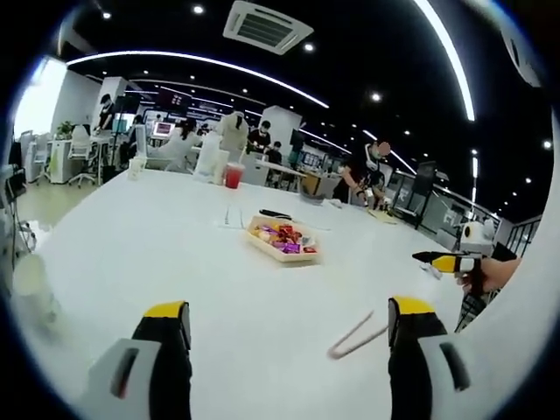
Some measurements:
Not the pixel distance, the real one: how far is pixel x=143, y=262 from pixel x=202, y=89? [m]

6.65 metres

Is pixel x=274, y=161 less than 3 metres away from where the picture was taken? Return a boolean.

false

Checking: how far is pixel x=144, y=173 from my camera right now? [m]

0.70 metres

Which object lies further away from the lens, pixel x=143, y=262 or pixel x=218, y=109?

pixel x=218, y=109

